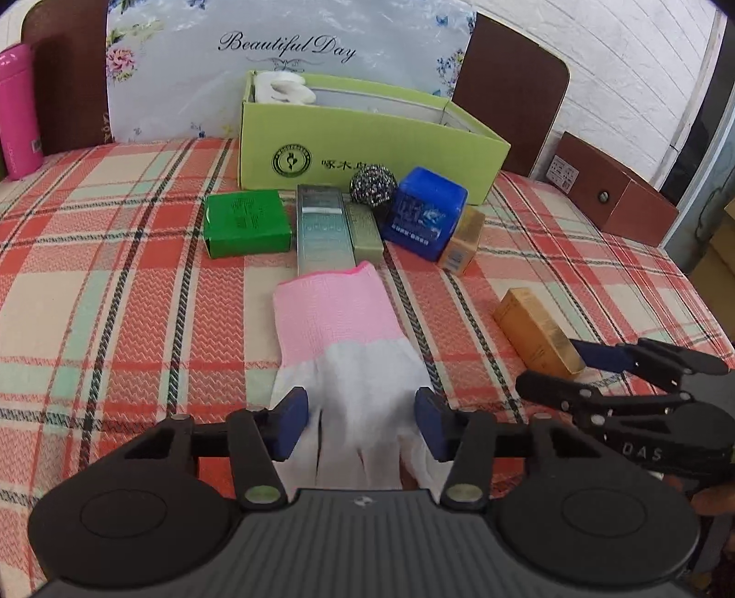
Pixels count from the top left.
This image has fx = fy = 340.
Is the spot at pixel column 458, row 282 set back farther from the camera than the spot at pixel column 575, row 401?
Yes

How far off is the spot at pixel column 634, row 408 from the spot at pixel column 275, row 124? No need to be exact. Write numbers in words.
Three hundred seventeen millimetres

Figure out the depth difference between the spot at pixel column 224, row 342 and the closer spot at pixel column 634, row 408
No need to be exact. Write numbers in words.
Sixty-three millimetres

Give me the range from the camera to the spot at pixel column 173, row 207. No need to be exact. Write numbers in words.
Two hundred fifty-eight millimetres

Which is closer to the camera if you compare the spot at pixel column 98, row 363 and the spot at pixel column 275, row 124?
The spot at pixel column 98, row 363

